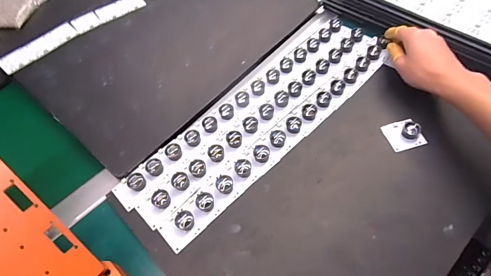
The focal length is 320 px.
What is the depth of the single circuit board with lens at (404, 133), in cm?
44.7
